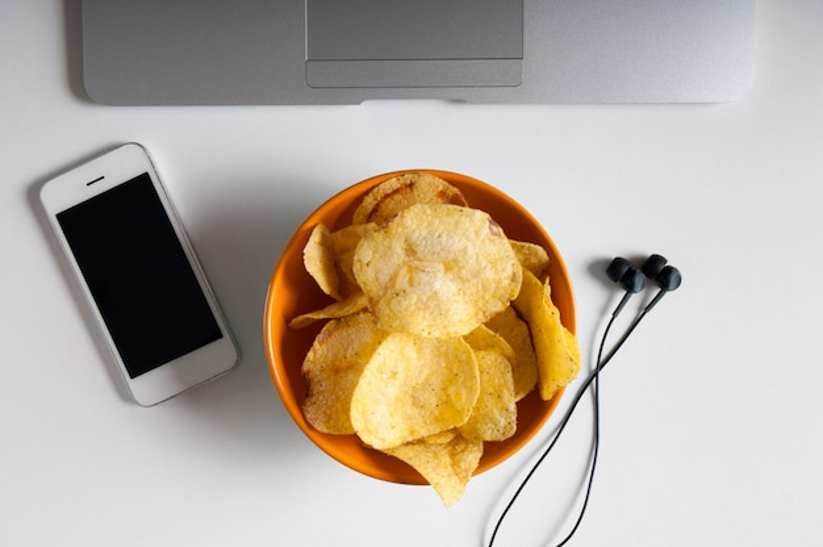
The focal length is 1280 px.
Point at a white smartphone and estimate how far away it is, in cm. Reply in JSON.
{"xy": [138, 275], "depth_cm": 64.4}
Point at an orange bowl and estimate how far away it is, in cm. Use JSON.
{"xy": [310, 296], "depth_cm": 61.5}
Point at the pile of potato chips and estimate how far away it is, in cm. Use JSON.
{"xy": [429, 330], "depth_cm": 56.6}
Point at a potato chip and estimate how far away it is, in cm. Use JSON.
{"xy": [437, 270], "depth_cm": 56.8}
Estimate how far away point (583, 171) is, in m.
0.648
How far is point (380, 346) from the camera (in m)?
0.575
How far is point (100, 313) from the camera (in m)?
0.645
